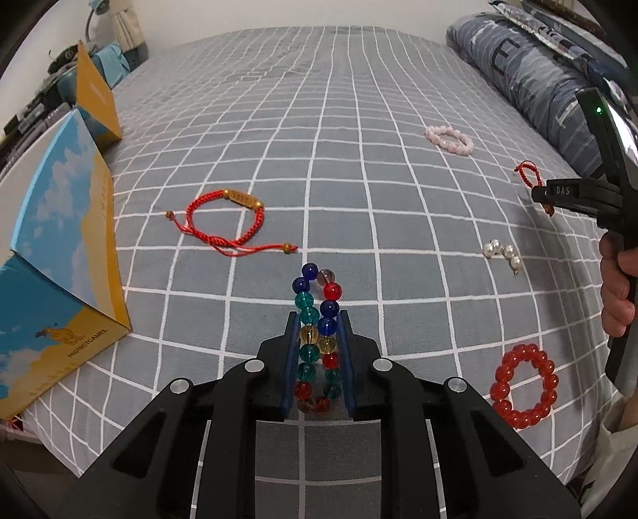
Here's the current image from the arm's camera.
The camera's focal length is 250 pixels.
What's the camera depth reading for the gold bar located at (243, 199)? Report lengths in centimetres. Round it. Roughly 19 centimetres from the viewpoint.
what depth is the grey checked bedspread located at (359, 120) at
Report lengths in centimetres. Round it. That's 28 centimetres.
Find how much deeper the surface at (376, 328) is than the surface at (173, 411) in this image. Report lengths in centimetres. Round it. Approximately 9 centimetres.
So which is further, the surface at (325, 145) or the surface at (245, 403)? That would be the surface at (325, 145).
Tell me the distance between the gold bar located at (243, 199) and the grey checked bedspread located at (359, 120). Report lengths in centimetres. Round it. My estimate is 20 centimetres.
